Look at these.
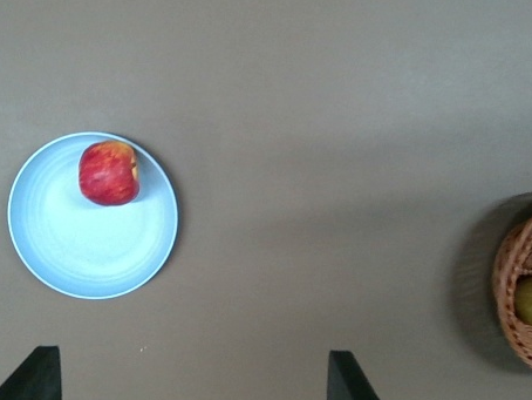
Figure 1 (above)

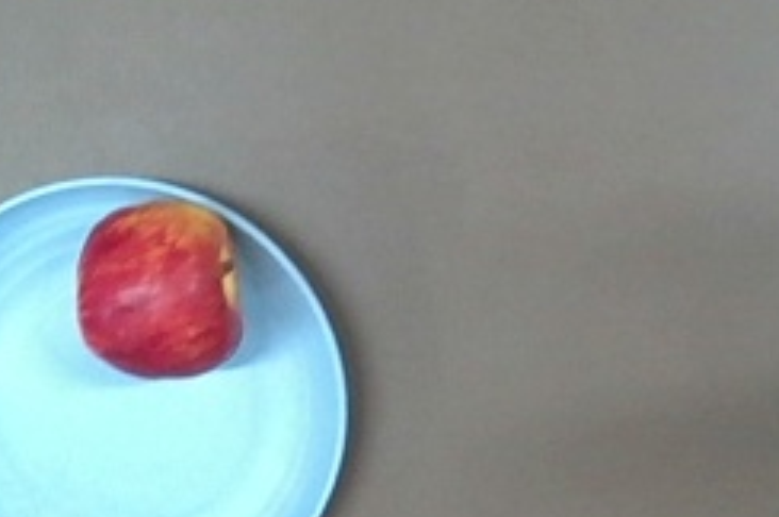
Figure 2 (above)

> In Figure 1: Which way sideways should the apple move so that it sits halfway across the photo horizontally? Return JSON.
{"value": "right"}
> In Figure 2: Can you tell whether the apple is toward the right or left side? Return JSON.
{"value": "left"}
